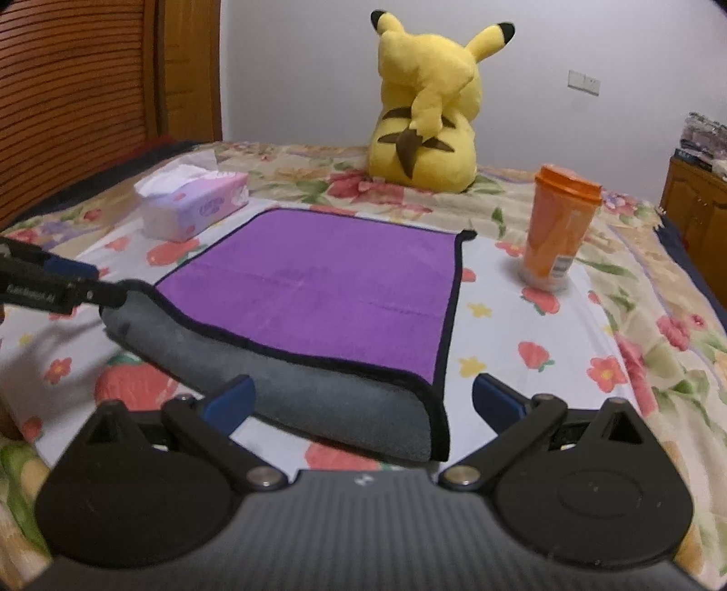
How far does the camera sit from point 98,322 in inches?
10.03

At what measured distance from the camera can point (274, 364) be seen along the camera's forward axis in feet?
0.73

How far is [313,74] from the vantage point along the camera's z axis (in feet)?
4.81

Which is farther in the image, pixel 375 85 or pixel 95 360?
pixel 375 85

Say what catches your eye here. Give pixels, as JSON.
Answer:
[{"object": "wooden headboard", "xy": [91, 91]}]

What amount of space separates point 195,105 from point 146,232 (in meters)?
1.59

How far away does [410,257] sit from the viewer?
38.3cm

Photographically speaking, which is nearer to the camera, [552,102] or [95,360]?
[95,360]

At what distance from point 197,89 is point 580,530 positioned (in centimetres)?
209.9

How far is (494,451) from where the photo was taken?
0.208 ft

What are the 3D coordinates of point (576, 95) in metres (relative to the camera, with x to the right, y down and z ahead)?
(0.999, -0.974, 1.150)

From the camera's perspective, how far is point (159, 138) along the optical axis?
0.79 meters

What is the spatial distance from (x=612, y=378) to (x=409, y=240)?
28.7 cm

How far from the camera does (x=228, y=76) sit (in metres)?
1.55

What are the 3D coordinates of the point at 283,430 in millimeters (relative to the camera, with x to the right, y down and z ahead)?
(-53, 83, 196)

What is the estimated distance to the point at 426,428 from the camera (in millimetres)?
173

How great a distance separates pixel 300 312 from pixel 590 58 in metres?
1.76

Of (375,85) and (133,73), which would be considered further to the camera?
(375,85)
